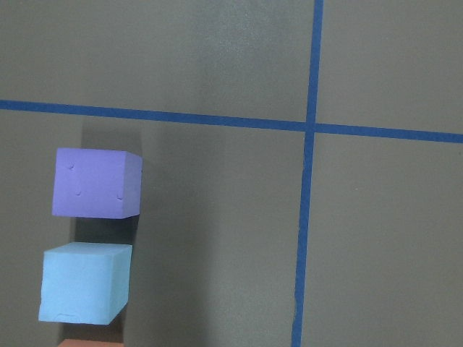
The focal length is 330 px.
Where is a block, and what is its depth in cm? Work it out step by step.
Location: (97, 181)
Edges: (54, 181), (140, 186)
Span in the image = sqrt((140 - 54)^2 + (186 - 181)^2) = 86 px
Real span ≈ 7.9 cm
Distance from the camera = focal length * real span / span in the image = 330 * 7.9 / 86 = 30.3 cm
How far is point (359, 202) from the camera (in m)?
0.357
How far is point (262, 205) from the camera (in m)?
0.355
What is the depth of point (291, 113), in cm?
36.0
